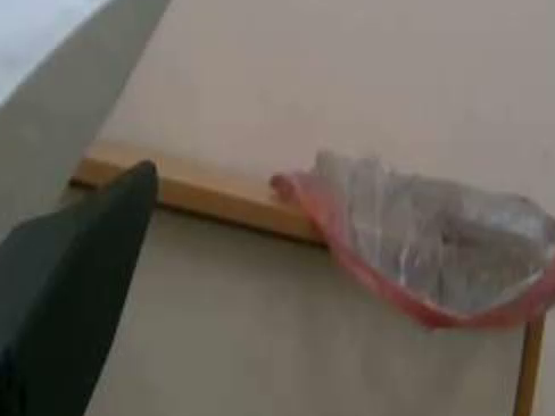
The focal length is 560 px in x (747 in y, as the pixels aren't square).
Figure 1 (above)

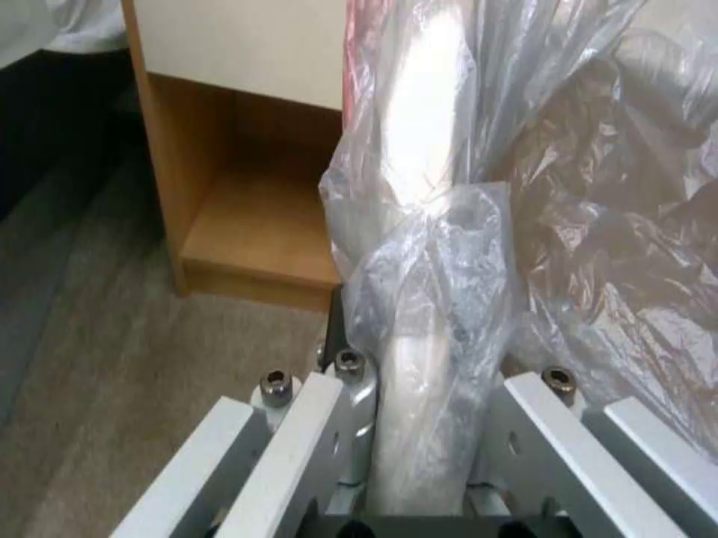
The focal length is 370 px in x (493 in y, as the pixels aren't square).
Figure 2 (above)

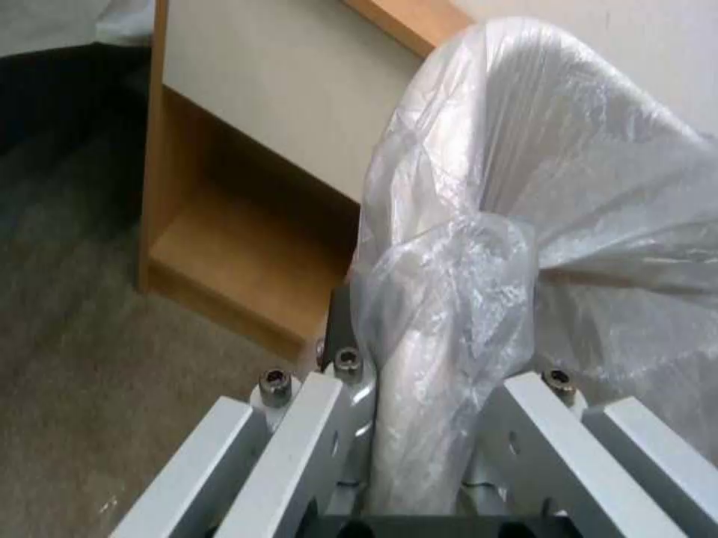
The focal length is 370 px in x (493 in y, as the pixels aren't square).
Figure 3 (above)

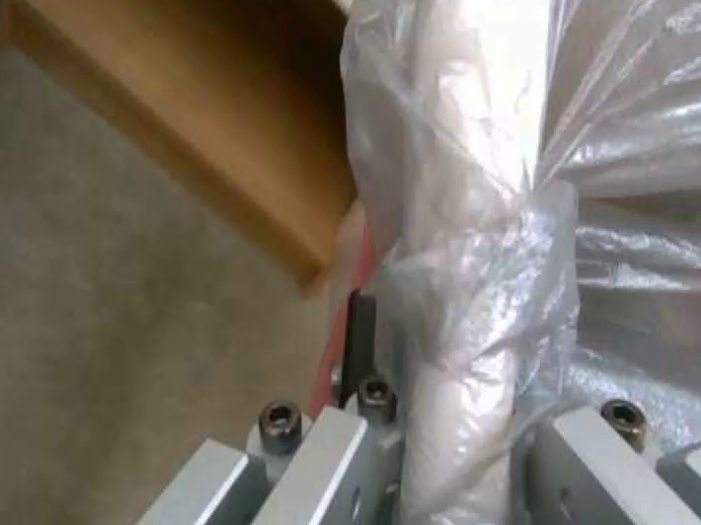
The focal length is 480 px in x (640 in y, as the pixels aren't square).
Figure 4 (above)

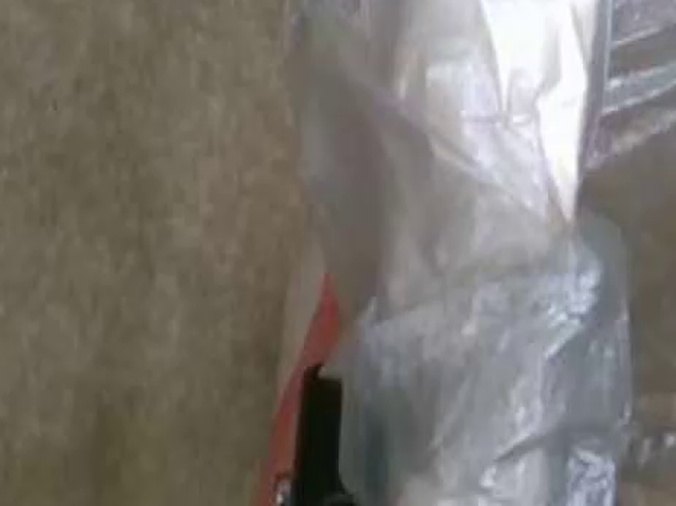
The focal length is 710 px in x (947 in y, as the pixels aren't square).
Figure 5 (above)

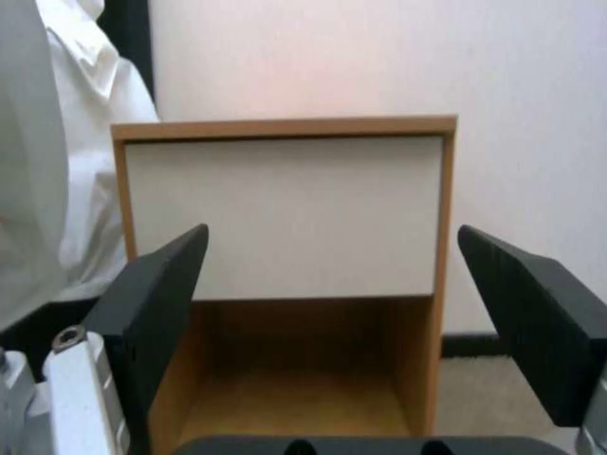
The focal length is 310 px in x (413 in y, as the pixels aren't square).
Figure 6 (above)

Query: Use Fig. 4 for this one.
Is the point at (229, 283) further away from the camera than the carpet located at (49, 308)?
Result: Yes.
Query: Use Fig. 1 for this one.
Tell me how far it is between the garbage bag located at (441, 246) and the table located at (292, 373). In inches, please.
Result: 4.9
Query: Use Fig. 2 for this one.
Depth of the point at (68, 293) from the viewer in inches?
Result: 22.3
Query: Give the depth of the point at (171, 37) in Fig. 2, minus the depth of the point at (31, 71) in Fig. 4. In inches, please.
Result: -5.3
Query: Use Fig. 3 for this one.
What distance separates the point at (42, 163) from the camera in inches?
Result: 24.5
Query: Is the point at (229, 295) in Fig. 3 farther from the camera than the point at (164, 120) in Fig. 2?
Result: Yes.
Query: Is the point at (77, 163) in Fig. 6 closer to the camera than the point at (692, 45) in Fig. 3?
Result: Yes.
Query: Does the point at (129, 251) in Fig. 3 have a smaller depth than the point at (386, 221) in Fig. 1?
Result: No.
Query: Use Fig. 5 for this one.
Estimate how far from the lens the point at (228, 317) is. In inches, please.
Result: 14.1
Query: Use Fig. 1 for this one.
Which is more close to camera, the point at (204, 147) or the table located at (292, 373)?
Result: table located at (292, 373)
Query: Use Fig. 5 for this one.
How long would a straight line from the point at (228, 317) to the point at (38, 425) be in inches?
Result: 3.8
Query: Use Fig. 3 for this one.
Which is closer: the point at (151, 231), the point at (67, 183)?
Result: point at (151, 231)
